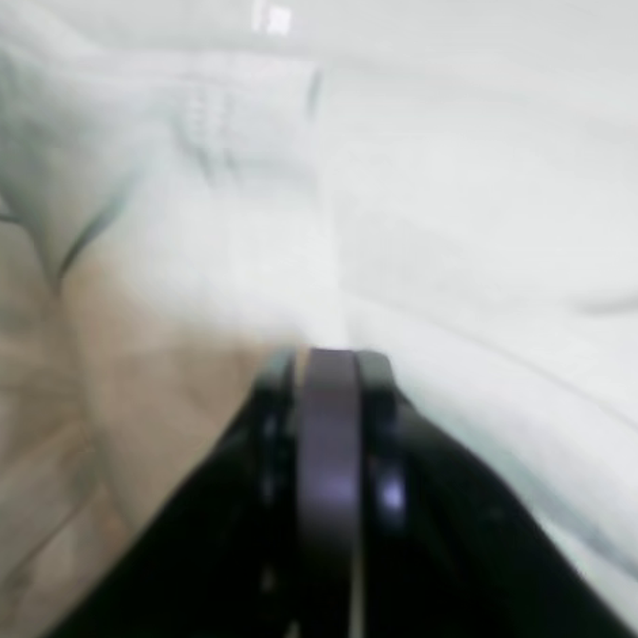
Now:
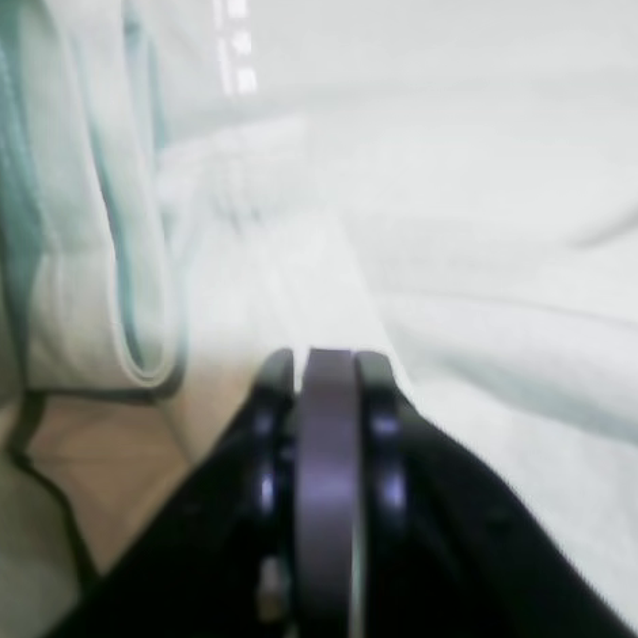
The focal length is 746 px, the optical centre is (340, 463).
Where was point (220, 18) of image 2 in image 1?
out of view
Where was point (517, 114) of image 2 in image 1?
[557, 149]
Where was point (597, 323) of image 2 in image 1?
[575, 398]
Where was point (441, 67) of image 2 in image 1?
[491, 73]
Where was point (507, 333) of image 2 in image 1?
[476, 379]
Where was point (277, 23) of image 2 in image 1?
out of view
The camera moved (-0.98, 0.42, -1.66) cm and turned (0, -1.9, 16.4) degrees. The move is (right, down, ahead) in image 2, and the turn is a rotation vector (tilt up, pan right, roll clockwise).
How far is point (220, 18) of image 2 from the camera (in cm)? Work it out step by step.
In image 1: out of view, so can't triangulate
Estimated depth ≈ 14.6 cm
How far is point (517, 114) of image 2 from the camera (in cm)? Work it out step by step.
In image 1: (557, 149)
Lens distortion: small
Corrected for the turn = (557, 149) rotated by (0, 1.9, -16.4) degrees = (485, 94)
Parallax in x = 485 − 517 = -32 px
Pixels from centre = 485 − 340 = 145 px
Depth = (focal length × move right − pixels from centre × move ahead) ÷ parallax = (746 × (-0.98) − 145 × (-1.66)) ÷ (-32) = (-731.08 − (-240.7)) ÷ (-32) = -490.38 ÷ (-32) = 15.3 cm
